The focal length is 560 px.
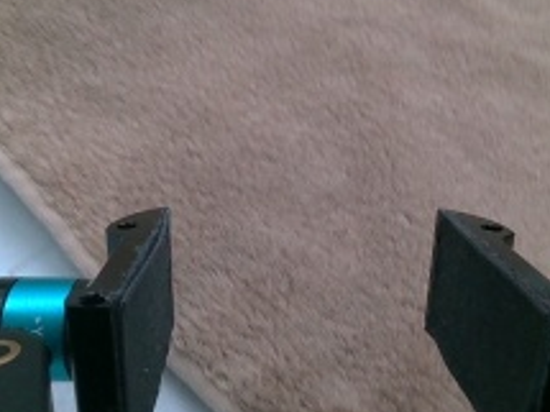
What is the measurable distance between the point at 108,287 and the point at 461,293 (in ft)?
0.186

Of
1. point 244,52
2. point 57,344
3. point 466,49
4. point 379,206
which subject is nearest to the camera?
point 57,344

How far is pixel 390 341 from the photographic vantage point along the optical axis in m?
0.143

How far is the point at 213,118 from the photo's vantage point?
0.586ft

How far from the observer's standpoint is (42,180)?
151 mm

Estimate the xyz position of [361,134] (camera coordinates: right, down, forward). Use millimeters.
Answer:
(28, -23, 185)

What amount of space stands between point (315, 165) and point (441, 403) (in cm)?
7.8

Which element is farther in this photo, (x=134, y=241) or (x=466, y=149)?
(x=466, y=149)

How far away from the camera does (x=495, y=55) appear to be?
8.56 inches

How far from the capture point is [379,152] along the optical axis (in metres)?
0.182

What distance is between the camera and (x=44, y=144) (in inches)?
6.26

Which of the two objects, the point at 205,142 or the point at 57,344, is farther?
the point at 205,142

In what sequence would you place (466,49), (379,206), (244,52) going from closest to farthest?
1. (379,206)
2. (244,52)
3. (466,49)

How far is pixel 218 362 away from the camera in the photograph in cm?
13.2

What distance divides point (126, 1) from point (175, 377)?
132 mm

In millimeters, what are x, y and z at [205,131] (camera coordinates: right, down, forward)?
(-22, -23, 176)

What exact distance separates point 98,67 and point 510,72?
0.148m

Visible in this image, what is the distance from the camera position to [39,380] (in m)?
0.061

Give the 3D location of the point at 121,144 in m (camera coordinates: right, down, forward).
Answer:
(-0.047, -0.018, 0.167)

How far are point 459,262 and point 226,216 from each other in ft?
0.256

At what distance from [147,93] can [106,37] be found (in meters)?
0.026

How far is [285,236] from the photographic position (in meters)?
0.157

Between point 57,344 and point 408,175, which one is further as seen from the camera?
point 408,175
